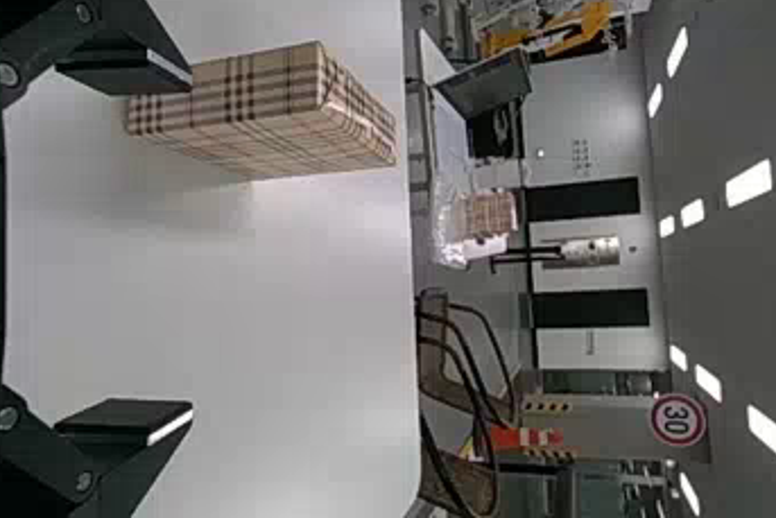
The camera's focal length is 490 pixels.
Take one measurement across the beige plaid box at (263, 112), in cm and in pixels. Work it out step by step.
Actual size ≈ 12.6 cm
Edge pixels: (127, 125), (379, 102)
Size in pixels = √((379 - 127)² + (125 - 102)²) = 253 px
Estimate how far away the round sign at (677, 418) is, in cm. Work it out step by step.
Actual size ≈ 47.7 cm
Edge pixels: (677, 394), (677, 446)
Size in pixels = 446 - 394 = 52 px
Depth = focal length · actual size / size in pixels = 490 · 47.7 / 52 = 449.5 cm
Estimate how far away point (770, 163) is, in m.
4.334
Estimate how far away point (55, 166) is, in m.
0.212
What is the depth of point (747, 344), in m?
5.217
